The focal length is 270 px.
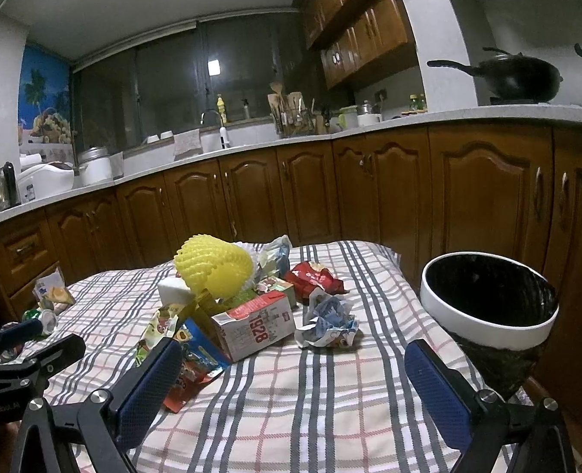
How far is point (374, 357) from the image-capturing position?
0.219 meters

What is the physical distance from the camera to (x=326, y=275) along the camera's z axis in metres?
0.359

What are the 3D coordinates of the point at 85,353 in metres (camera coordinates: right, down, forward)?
(-0.303, 0.161, 0.274)

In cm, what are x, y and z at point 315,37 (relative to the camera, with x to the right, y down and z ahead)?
(19.2, -163.9, 171.4)

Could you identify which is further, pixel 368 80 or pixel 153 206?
pixel 368 80

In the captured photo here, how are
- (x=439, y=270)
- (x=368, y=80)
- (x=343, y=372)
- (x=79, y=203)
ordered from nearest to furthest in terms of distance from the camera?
(x=343, y=372), (x=439, y=270), (x=79, y=203), (x=368, y=80)

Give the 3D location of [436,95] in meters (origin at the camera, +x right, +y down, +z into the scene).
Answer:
(0.656, -0.667, 0.963)

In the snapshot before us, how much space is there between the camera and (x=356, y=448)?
141 mm

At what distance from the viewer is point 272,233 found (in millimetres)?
1671

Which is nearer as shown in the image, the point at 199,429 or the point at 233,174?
the point at 199,429

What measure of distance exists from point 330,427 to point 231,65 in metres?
2.498

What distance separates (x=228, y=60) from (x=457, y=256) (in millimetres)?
2388

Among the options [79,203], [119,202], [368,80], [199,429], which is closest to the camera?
[199,429]

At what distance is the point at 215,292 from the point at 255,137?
6.120 ft

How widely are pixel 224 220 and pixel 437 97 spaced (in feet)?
4.421

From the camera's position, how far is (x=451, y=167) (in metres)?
0.677

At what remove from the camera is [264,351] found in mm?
261

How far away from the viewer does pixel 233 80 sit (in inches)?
77.92

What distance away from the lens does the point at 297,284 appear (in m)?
0.346

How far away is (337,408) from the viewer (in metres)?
0.180

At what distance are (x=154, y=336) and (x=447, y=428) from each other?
1.019 ft

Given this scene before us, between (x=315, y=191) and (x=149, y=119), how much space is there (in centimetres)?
159.0
